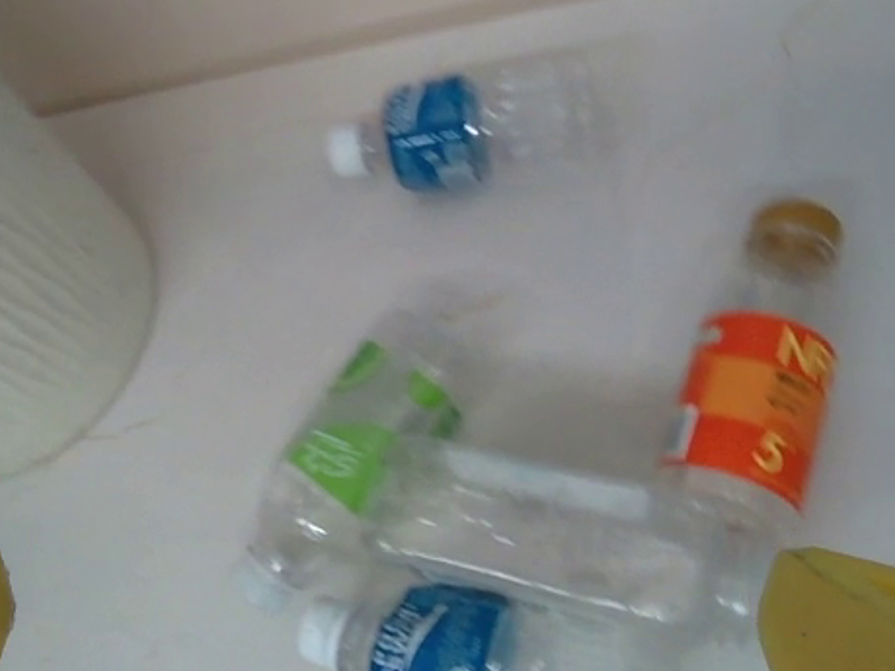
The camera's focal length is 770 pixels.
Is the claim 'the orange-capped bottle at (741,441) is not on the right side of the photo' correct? no
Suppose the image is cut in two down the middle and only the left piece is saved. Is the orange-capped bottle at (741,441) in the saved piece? no
